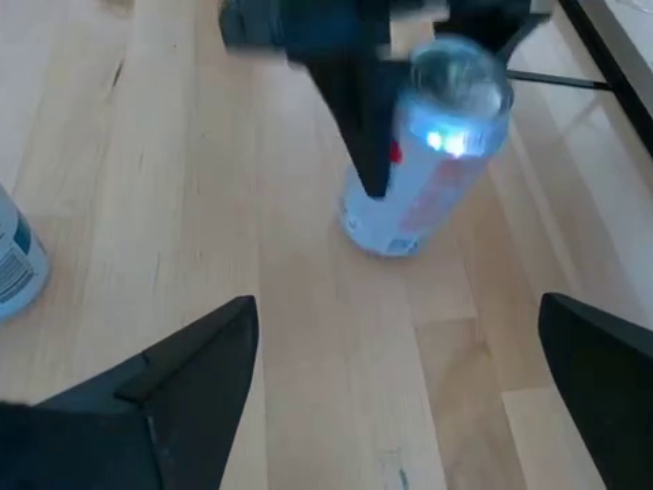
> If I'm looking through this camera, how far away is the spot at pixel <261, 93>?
approx. 356 mm
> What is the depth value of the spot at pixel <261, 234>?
approx. 288 mm
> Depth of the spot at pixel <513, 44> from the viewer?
approx. 214 mm
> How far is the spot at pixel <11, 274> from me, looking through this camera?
approx. 214 mm
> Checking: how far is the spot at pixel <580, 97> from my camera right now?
approx. 443 mm
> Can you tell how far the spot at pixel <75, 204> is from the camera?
approx. 275 mm
